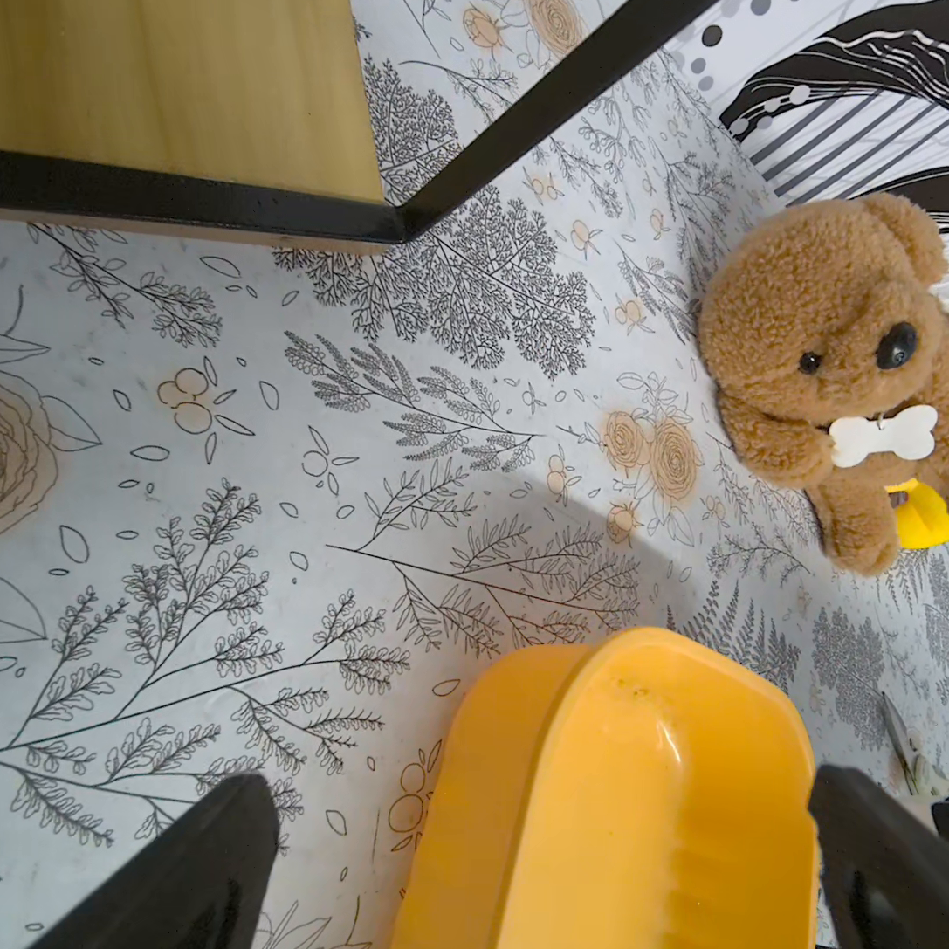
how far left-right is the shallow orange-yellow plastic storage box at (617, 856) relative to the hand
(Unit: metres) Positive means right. +0.036
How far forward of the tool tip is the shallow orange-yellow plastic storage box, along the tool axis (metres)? 0.090
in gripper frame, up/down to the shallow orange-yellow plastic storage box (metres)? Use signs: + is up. -0.165
